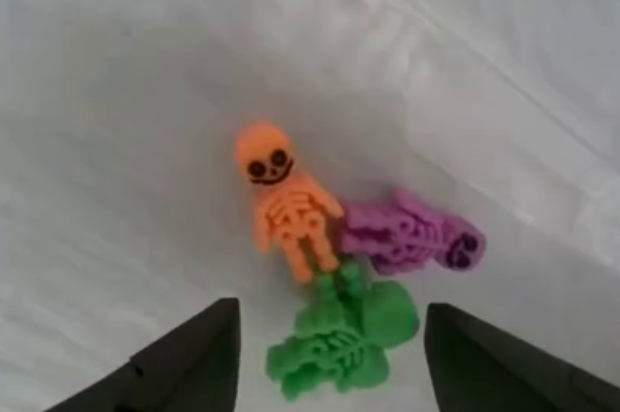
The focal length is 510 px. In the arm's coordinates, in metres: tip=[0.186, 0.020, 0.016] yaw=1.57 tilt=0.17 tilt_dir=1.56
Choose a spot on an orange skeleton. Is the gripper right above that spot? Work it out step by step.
Orange skeleton: pixel (287, 197)
Where the gripper would land: (333, 321)
Gap right in the picture: about -0.010 m
Gap up in the picture: about 0.026 m
Picture right, in the arm's axes = (cos(yaw), sin(yaw)) = (cos(1.57), sin(1.57)) = (0.001, 1.000)
Picture up, in the arm's axes = (-sin(yaw), cos(yaw)) = (-1.000, 0.001)
Move = gap right * picture right + gap up * picture up = -0.010 * (0.001, 1.000) + 0.026 * (-1.000, 0.001) = (-0.026, -0.010) m
Target = tip + move = (0.186, 0.020) + (-0.026, -0.010) = (0.160, 0.010) m
Length of the move = sqrt((-0.026)^2 + (-0.010)^2) = 0.028 m
Lined up (within 0.02 m)? 0.028 >= 0.02, so no
